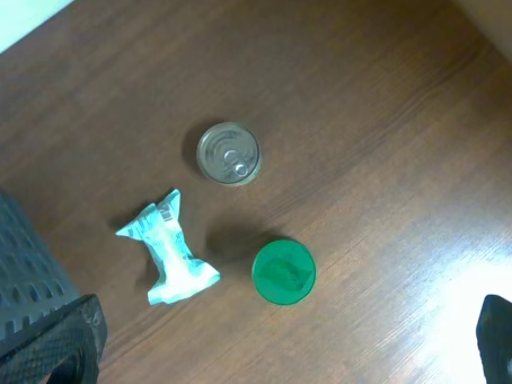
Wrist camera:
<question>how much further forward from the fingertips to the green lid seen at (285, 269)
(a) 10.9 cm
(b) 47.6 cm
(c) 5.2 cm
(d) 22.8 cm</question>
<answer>d</answer>
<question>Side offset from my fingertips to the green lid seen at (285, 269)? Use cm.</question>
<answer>Left: 0.9 cm</answer>
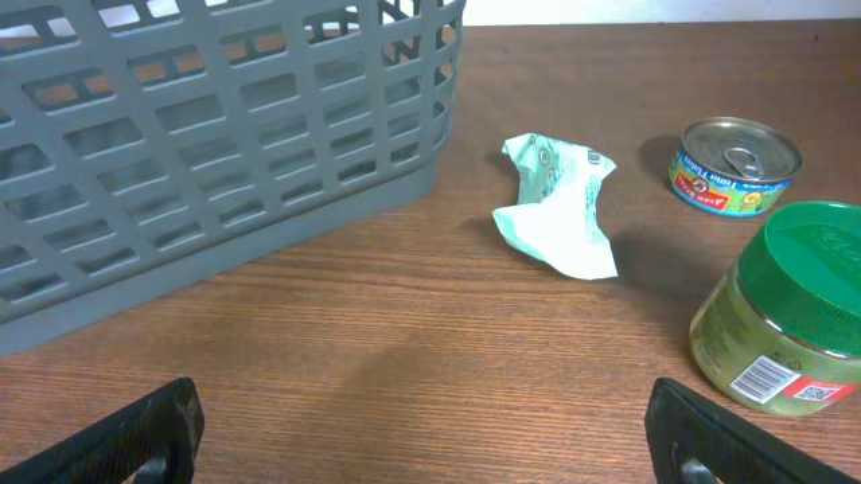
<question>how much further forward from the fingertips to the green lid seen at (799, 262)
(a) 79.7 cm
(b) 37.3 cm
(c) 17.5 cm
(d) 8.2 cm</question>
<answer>d</answer>
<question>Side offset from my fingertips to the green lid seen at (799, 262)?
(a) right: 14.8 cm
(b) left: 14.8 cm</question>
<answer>a</answer>
